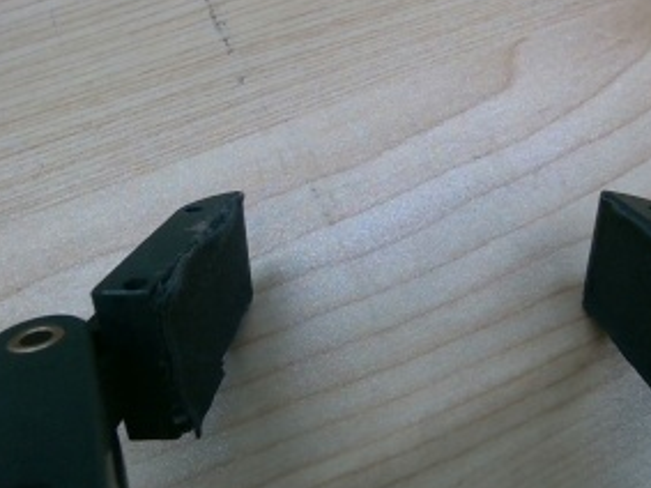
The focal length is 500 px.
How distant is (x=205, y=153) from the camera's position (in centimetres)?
12.2

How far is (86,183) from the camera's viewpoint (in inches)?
4.79

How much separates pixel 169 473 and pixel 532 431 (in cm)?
6.6

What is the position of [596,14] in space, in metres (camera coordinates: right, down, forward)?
(0.076, -0.065, 0.131)

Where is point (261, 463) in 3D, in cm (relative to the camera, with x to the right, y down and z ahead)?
(-1.1, 4.0, 9.2)

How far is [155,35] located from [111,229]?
58 millimetres

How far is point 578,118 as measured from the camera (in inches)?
4.60

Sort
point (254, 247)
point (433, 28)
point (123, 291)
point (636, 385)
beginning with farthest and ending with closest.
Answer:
1. point (433, 28)
2. point (254, 247)
3. point (636, 385)
4. point (123, 291)

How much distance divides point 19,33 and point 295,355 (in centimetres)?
11.8

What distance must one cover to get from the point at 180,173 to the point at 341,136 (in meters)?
0.038

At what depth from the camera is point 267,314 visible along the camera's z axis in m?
0.104

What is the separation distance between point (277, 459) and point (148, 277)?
0.148ft

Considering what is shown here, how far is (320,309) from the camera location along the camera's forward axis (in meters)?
0.103

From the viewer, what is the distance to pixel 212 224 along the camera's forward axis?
8.1 centimetres

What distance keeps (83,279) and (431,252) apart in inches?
2.89

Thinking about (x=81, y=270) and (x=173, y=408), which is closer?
(x=173, y=408)

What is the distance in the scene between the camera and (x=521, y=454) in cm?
8.7

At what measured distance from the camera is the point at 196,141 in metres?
0.124

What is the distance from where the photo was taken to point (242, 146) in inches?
4.81

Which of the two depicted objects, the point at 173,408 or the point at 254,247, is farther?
the point at 254,247

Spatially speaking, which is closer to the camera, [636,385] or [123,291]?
[123,291]

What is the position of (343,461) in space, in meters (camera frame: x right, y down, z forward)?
(0.004, 0.039, 0.091)

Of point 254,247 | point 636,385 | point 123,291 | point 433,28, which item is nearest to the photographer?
point 123,291
